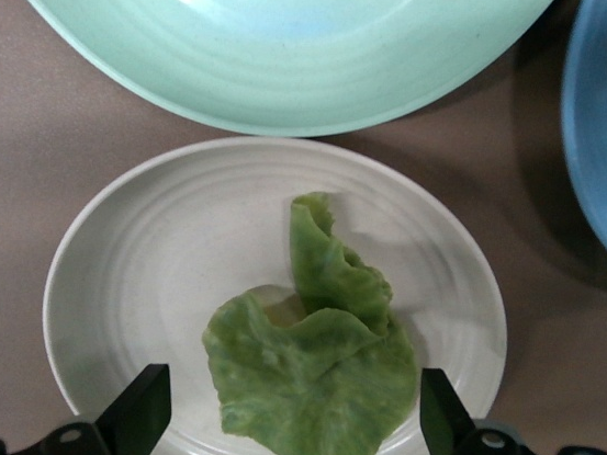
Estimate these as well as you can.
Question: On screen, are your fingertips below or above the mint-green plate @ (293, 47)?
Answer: Below

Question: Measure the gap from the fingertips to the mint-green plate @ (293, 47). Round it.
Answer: About 13 cm

